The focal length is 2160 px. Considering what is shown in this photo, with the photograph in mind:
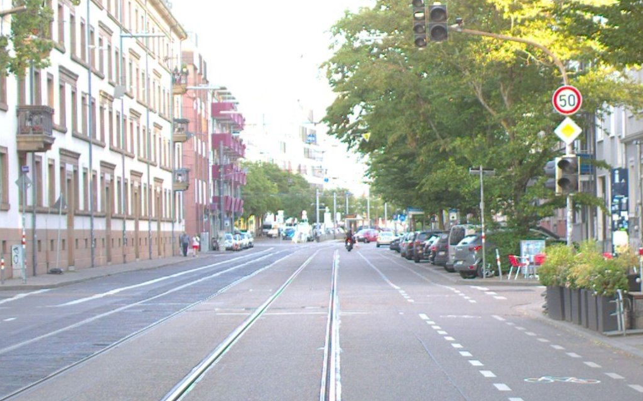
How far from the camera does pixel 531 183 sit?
67.3 metres

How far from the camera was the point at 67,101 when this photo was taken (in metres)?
80.3

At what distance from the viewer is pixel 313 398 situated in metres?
19.9

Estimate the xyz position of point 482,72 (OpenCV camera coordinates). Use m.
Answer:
(5.03, -3.96, 67.51)

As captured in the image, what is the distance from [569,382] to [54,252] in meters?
55.5

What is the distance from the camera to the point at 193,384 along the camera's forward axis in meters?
22.0

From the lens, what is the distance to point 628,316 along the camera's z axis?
3195cm

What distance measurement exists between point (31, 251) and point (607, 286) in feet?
127

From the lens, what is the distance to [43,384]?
2251cm

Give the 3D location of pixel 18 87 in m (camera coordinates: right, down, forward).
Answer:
(-9.64, -3.58, 69.15)

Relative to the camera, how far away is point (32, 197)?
7187 cm

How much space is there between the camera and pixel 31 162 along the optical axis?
7187cm

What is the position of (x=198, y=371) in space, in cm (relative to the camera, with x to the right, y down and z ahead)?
(-138, 189, 2415)

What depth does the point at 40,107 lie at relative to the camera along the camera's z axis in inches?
2882
